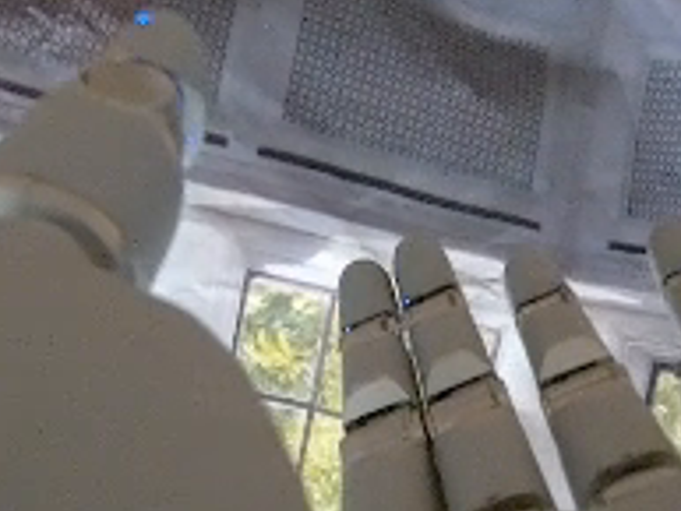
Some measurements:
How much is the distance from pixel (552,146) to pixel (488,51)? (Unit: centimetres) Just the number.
7.2
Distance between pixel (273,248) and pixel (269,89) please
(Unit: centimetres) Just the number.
9.1
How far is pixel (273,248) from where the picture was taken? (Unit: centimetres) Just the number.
49.2
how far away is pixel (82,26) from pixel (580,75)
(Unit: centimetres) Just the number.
32.2
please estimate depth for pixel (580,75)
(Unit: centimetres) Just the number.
53.9
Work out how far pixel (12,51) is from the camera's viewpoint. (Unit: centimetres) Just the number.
50.3
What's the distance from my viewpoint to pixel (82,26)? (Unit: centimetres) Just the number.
50.6
